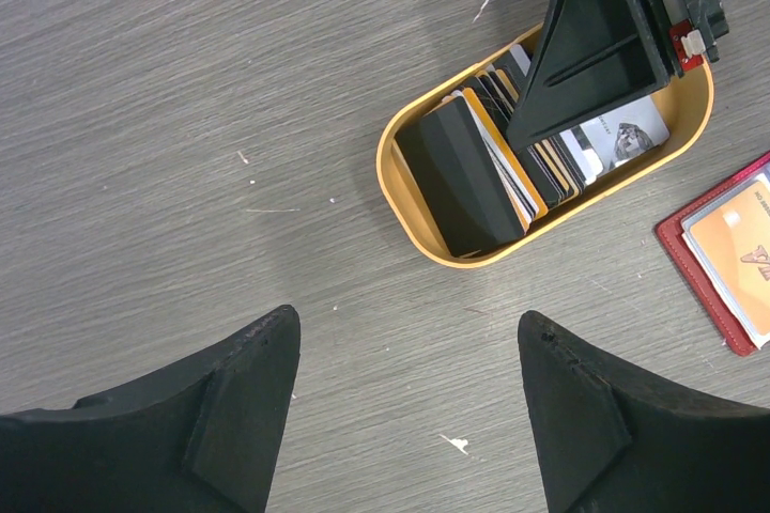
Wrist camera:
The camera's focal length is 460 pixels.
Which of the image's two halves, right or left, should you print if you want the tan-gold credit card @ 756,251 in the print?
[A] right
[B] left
[A]
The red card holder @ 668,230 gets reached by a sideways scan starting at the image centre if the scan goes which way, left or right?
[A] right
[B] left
[A]
